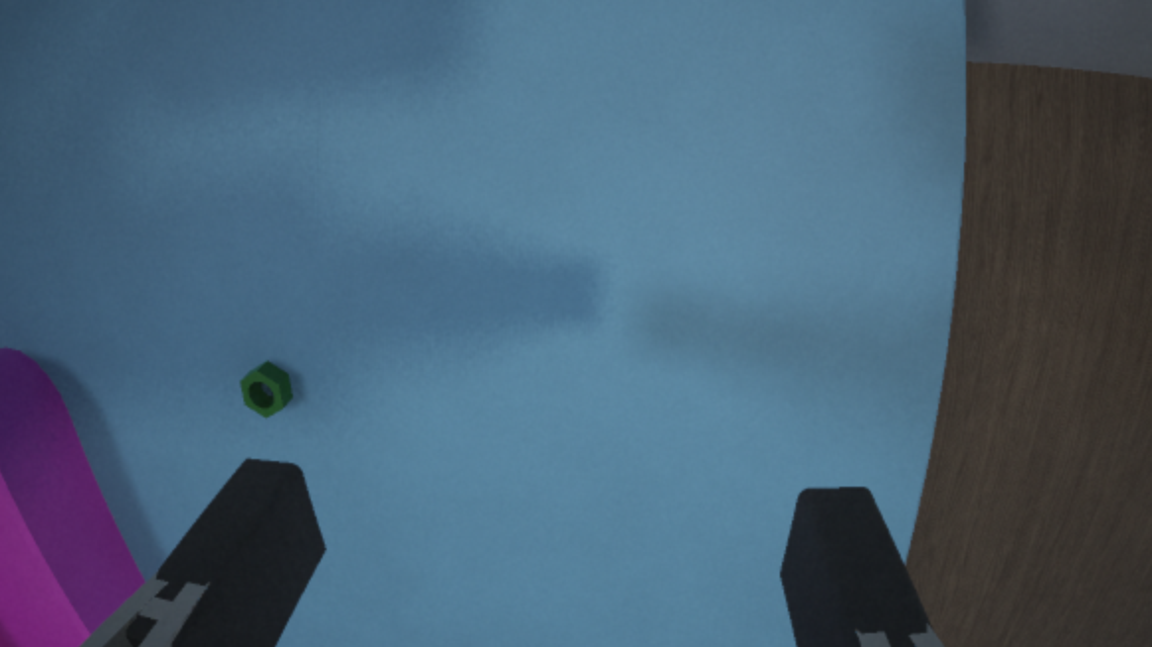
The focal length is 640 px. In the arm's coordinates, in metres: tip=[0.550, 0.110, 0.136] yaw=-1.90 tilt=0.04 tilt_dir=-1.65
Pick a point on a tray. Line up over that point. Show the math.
Tray: pixel (54, 531)
Going straight down, the gripper lands at: (575, 296)
Offset right in the picture ≈ -0.181 m
Offset up in the picture ≈ -0.070 m
Picture right, in the arm's axes = (cos(yaw), sin(yaw)) = (cos(-1.90), sin(-1.90)) = (-0.323, -0.946)
Picture up, in the arm's axes = (-sin(yaw), cos(yaw)) = (0.946, -0.323)
Move = offset right × picture right + offset up × picture up = -0.181 × (-0.323, -0.946) + (-0.070) × (0.946, -0.323) = (-0.008, 0.194) m
Target = tip + move = (0.550, 0.110) + (-0.008, 0.194) = (0.542, 0.304) m
Distance to move = √((-0.008)² + 0.194²) = 0.194 m
Lined up already (within 0.02 m)? 0.194 ≥ 0.02, so no
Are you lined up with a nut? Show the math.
Nut: pixel (258, 392)
Going straight down, the gripper lands at: (575, 296)
Offset right in the picture ≈ -0.090 m
Offset up in the picture ≈ -0.028 m
Picture right, in the arm's axes = (cos(yaw), sin(yaw)) = (cos(-1.90), sin(-1.90)) = (-0.323, -0.946)
Picture up, in the arm's axes = (-sin(yaw), cos(yaw)) = (0.946, -0.323)
Move = offset right × picture right + offset up × picture up = -0.090 × (-0.323, -0.946) + (-0.028) × (0.946, -0.323) = (0.003, 0.094) m
Target = tip + move = (0.550, 0.110) + (0.003, 0.094) = (0.553, 0.204) m
Distance to move = √(0.003² + 0.094²) = 0.094 m
Lined up (within 0.02 m)? 0.094 ≥ 0.02, so no
